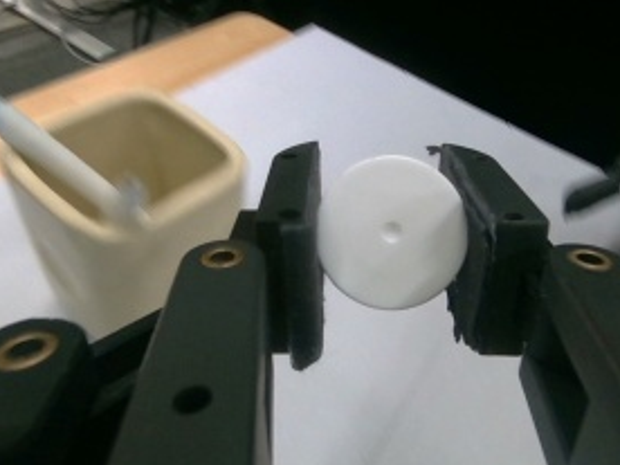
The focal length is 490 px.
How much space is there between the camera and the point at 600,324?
0.062 meters

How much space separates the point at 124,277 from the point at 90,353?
137 mm

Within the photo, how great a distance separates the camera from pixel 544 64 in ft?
2.454

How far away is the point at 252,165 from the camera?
0.386m

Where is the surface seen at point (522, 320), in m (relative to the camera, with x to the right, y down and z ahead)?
(0.039, 0.016, 0.086)

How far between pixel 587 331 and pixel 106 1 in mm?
2114

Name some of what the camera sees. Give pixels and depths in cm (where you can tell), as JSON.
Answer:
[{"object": "cup", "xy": [153, 275], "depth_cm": 20.5}, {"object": "white disc", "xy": [387, 232], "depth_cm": 9.7}, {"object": "stick", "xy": [57, 158]}]

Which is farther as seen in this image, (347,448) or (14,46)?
(14,46)

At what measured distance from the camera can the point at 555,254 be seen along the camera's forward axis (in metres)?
0.077

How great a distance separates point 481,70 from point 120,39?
1.311 metres

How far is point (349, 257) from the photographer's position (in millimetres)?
97

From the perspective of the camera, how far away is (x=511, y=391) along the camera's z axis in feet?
0.936

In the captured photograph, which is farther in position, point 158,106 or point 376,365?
point 376,365

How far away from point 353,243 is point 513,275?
3.1cm

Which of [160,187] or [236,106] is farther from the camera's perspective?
[236,106]

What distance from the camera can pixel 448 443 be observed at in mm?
259

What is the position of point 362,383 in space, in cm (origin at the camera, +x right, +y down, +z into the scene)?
(3.0, 8.6, 27.7)

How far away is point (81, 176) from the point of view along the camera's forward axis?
184mm
